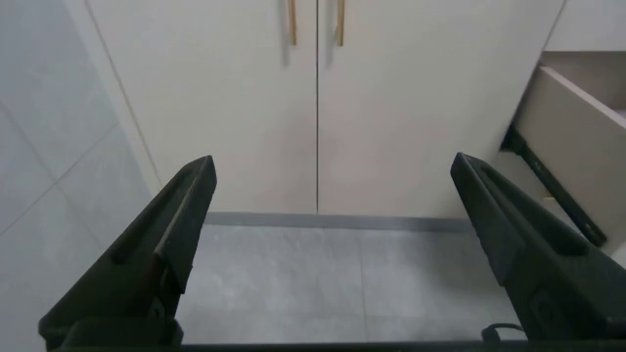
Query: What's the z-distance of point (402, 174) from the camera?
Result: 76.7 cm
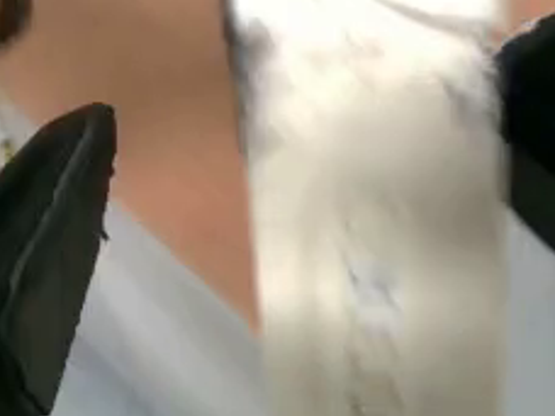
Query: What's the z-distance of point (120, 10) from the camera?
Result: 60.6 cm
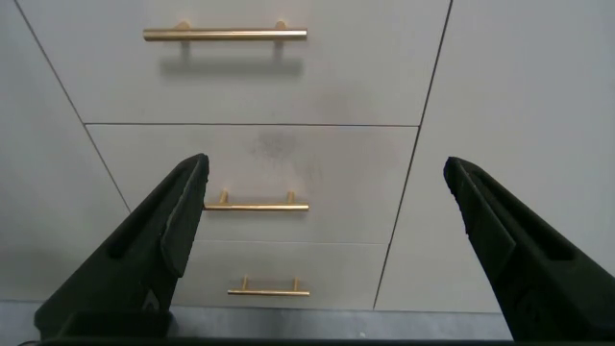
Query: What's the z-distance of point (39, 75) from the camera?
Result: 31.4 cm
